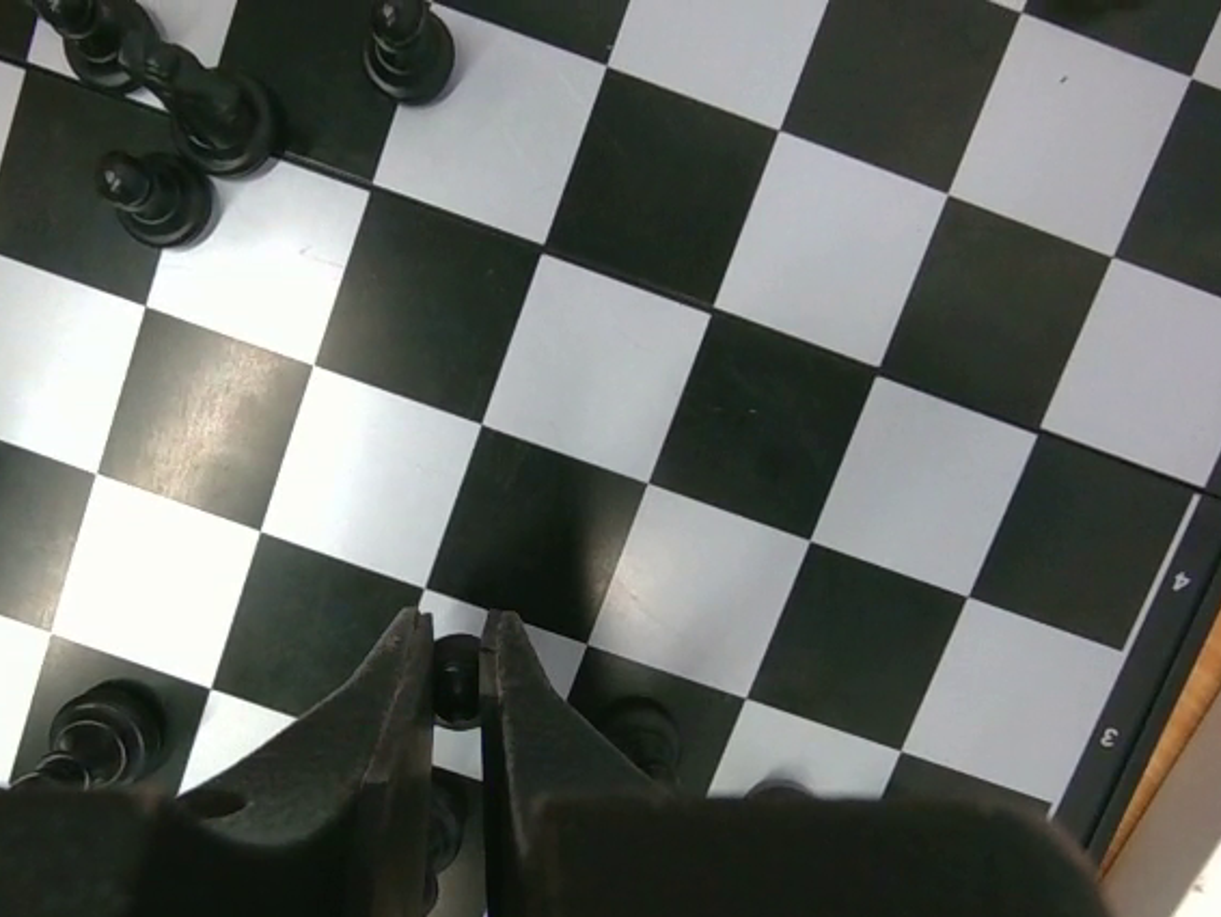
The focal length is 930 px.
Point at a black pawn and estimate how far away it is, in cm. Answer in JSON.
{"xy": [408, 42], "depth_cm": 14.6}
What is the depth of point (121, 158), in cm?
14.0
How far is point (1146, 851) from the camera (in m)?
0.187
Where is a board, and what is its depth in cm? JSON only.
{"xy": [771, 346], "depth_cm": 16.4}
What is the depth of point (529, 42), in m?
0.157
